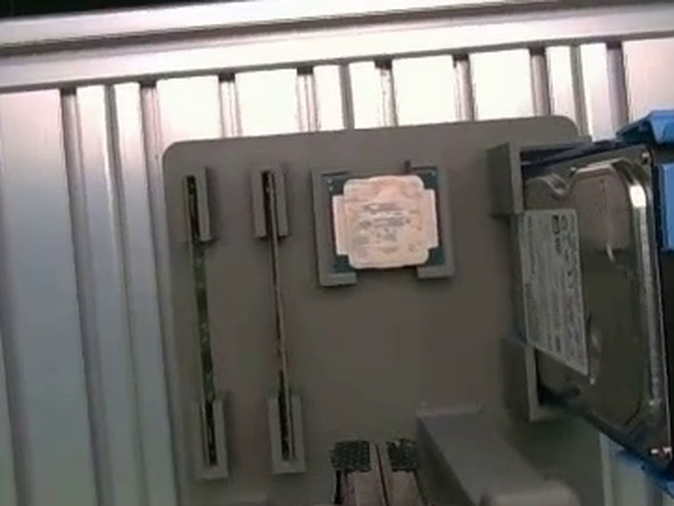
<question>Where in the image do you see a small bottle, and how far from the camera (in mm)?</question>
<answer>Not in view</answer>
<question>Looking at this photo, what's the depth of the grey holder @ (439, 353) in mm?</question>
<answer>369</answer>
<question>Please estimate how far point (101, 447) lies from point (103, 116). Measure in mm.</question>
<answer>166</answer>
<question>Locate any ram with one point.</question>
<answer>(275, 318)</answer>
